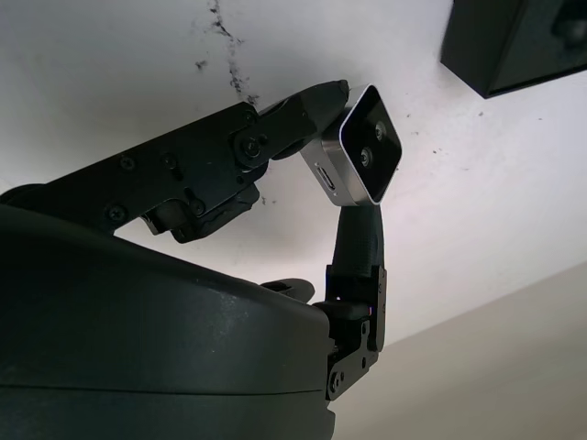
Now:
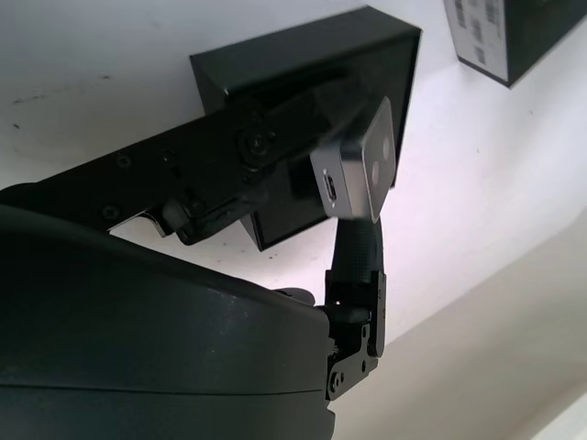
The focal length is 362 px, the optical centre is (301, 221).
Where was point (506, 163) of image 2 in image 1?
out of view
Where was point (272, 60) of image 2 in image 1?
out of view
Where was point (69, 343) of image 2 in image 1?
on the gripper
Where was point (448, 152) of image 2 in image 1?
out of view
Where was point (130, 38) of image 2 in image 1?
out of view
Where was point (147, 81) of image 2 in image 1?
out of view
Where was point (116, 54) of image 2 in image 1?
out of view
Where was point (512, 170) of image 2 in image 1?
out of view
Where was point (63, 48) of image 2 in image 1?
out of view
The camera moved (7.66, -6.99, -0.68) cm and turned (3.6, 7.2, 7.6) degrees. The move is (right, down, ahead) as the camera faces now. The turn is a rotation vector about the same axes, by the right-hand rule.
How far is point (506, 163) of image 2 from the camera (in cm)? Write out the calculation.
Same point in image 1: out of view, so can't triangulate
Depth by eye ≈ 35.6 cm
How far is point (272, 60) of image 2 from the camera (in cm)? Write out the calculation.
Same point in image 1: out of view, so can't triangulate
Depth by eye ≈ 13.5 cm
